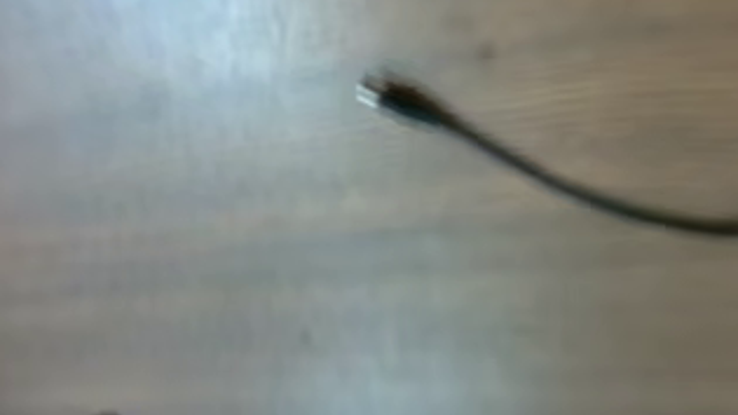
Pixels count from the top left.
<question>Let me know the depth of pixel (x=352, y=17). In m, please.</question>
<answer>0.246 metres</answer>
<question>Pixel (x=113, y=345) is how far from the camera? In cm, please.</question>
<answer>33.8 centimetres</answer>
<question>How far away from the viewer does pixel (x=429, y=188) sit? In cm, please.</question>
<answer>25.6 centimetres</answer>
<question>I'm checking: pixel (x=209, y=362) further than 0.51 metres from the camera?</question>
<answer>no</answer>
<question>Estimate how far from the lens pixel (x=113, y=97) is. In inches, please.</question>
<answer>11.6 inches</answer>
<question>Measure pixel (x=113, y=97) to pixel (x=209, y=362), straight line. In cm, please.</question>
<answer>10.9 centimetres</answer>
